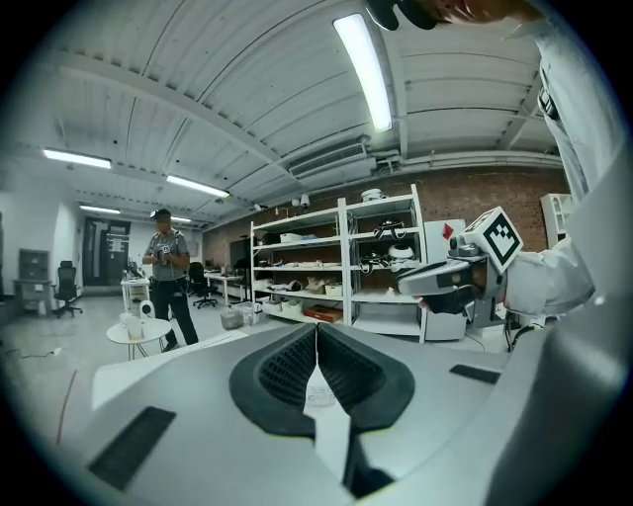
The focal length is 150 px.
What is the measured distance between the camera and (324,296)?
86.86 inches

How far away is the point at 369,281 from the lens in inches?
98.38

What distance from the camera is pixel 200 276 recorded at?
368.3 cm

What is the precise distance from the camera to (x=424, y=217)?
7.131ft

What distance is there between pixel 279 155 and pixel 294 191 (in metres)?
1.12

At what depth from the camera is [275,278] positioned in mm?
3400

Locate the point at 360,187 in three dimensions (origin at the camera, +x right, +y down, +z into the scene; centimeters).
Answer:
(88.5, -121.0, 271.0)

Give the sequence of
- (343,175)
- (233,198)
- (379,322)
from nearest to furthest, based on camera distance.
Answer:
(379,322)
(343,175)
(233,198)

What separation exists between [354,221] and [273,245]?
61.51 inches

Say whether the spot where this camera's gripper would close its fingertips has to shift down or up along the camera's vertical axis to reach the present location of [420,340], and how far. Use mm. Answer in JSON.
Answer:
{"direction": "down", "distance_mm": 1109}

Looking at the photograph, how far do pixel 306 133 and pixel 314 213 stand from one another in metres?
1.25

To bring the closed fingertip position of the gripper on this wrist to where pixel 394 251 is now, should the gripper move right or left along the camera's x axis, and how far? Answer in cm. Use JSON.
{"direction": "right", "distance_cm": 104.0}

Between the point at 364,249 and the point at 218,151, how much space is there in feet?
9.89

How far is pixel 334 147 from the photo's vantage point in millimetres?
2163

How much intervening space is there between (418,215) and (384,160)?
1.12 meters

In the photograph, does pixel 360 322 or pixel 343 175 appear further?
pixel 343 175

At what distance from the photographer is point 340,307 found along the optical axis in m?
2.63

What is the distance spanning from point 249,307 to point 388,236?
280.7 cm

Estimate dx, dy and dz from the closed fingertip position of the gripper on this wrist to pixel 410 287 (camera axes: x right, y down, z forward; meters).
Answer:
(0.116, -0.005, 0.062)

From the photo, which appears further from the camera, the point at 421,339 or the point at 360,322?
the point at 360,322

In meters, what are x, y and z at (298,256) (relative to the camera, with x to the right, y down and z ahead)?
(-0.355, 0.147, 3.199)

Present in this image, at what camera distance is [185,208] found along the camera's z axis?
392.8 centimetres

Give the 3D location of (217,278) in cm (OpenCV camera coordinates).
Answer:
(-276.9, 81.5, 378.6)

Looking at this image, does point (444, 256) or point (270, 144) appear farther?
point (270, 144)

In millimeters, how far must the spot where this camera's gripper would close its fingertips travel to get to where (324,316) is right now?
2409

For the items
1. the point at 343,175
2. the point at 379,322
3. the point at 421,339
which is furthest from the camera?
the point at 343,175

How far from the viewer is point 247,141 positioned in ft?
5.72
